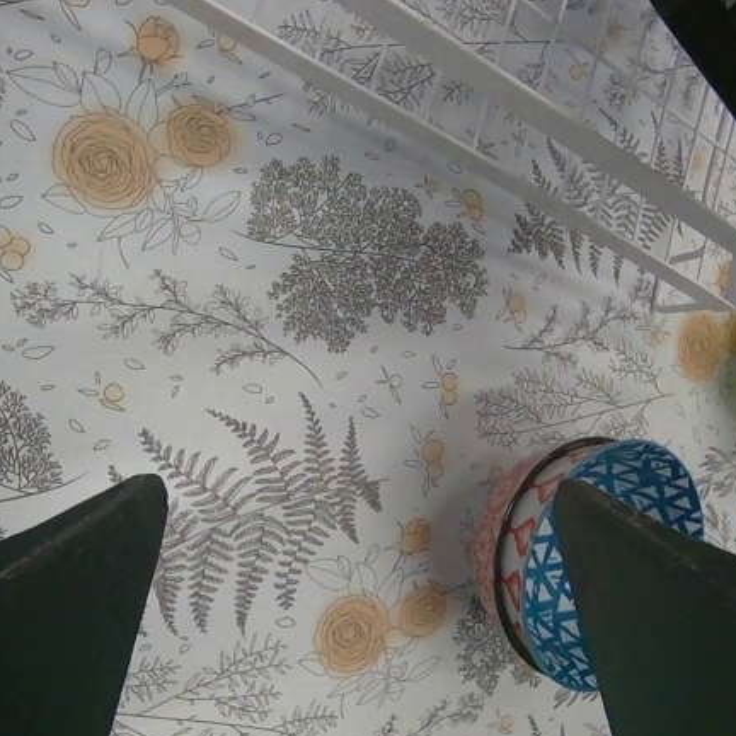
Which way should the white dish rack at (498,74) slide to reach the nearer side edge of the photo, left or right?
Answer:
Right.
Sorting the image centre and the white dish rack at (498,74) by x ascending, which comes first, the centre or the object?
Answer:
The centre.
